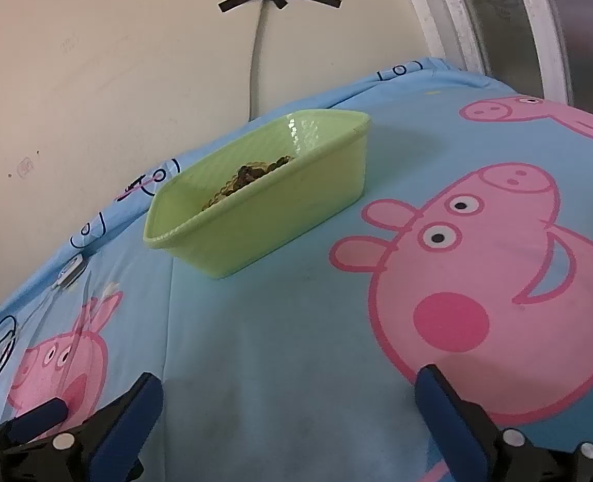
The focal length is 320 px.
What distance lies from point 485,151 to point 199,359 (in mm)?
256

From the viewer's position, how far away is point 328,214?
221mm

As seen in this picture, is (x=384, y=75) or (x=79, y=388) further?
(x=384, y=75)

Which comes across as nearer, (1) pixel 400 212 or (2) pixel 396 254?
(2) pixel 396 254

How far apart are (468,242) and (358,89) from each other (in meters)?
0.403

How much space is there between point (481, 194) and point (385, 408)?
14.7 centimetres

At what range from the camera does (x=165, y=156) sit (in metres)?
0.478

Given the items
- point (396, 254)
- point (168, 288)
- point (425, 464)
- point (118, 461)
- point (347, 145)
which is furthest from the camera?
point (168, 288)

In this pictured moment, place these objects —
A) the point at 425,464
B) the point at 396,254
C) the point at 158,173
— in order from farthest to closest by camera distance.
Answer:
the point at 158,173, the point at 396,254, the point at 425,464

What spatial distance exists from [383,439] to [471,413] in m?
0.040

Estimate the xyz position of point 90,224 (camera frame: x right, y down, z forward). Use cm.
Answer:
(-33.8, -3.8, 44.7)

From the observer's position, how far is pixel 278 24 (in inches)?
16.95

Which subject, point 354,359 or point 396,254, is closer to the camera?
point 354,359

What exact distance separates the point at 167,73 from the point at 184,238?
1.263 feet

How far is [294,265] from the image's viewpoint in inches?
7.81

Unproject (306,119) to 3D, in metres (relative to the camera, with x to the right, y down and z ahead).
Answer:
(0.010, -0.122, 0.302)

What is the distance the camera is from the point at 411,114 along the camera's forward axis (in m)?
0.336

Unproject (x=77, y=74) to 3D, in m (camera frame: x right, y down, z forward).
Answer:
(-0.341, -0.284, 0.369)

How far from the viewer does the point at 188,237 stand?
180mm

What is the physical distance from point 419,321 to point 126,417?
0.121 metres

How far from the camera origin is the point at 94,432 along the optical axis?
60mm

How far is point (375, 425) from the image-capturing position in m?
0.102

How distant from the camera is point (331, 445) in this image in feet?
0.334
